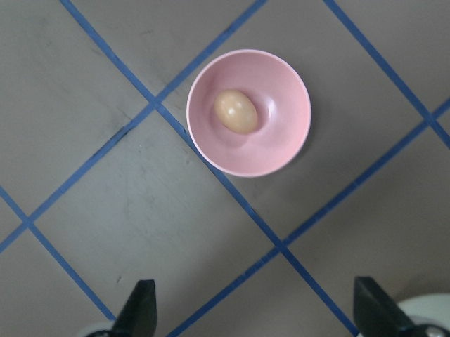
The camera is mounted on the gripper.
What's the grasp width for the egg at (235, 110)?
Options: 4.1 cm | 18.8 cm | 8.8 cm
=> 4.1 cm
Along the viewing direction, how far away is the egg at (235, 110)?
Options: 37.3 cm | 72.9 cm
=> 37.3 cm
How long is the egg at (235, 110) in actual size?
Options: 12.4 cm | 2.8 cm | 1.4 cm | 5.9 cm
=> 5.9 cm
